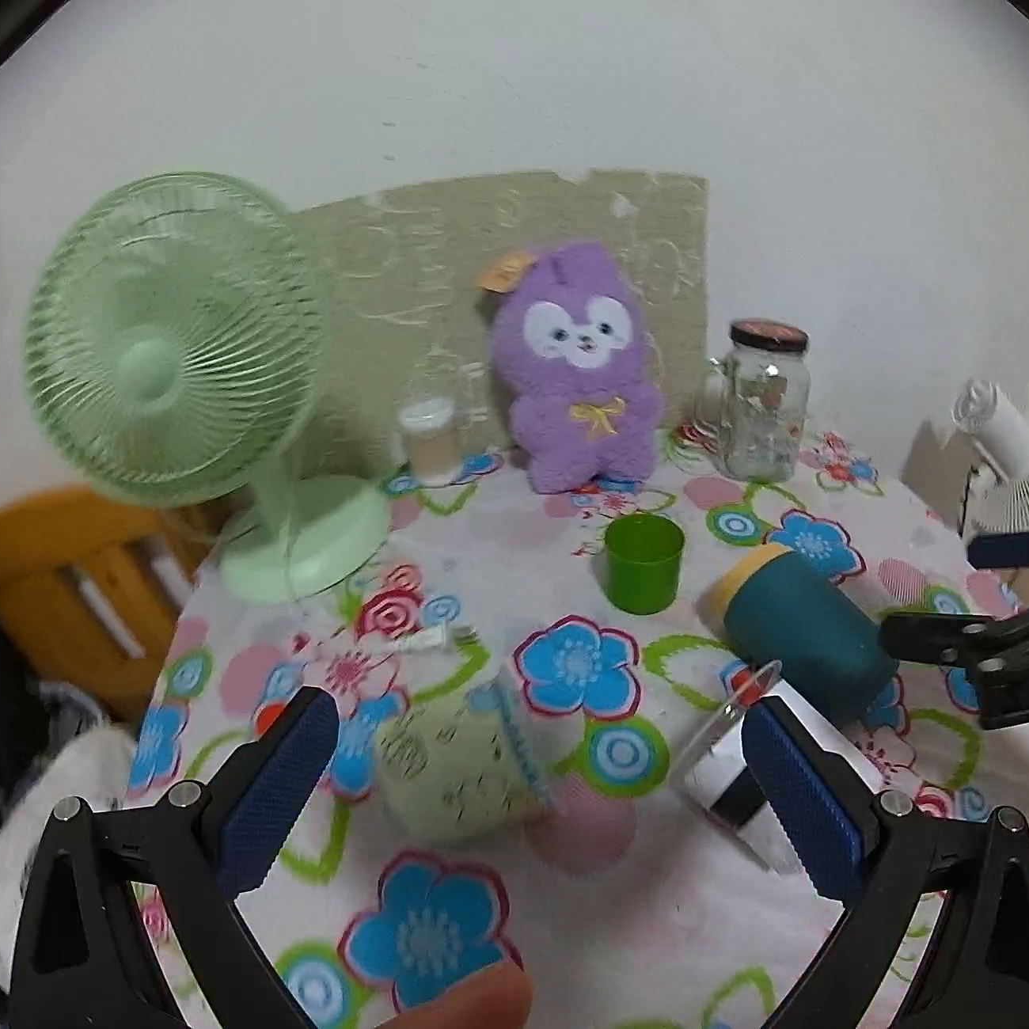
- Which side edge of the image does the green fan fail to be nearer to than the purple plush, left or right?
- right
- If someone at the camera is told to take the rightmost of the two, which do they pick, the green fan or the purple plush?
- the purple plush
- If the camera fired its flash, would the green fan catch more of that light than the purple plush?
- yes
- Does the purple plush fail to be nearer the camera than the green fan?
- yes
